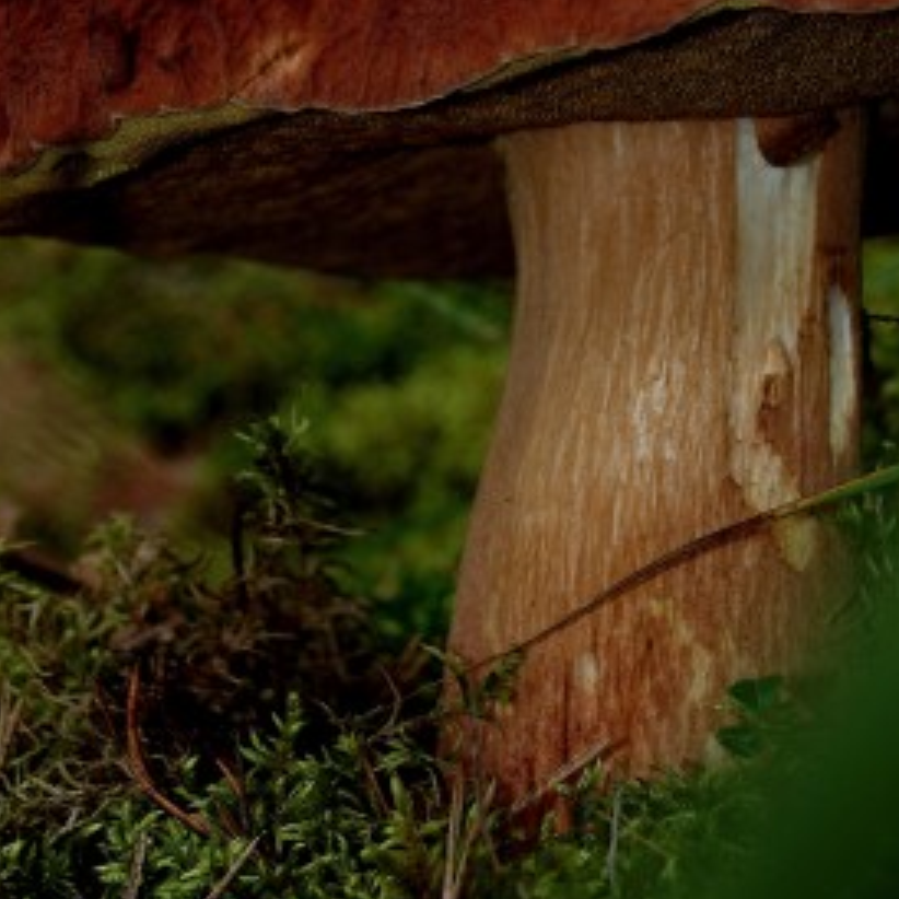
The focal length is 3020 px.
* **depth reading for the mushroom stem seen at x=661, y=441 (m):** 0.318
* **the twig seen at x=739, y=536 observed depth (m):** 0.314
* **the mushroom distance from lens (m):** 0.299
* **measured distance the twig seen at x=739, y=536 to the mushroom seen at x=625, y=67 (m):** 0.053
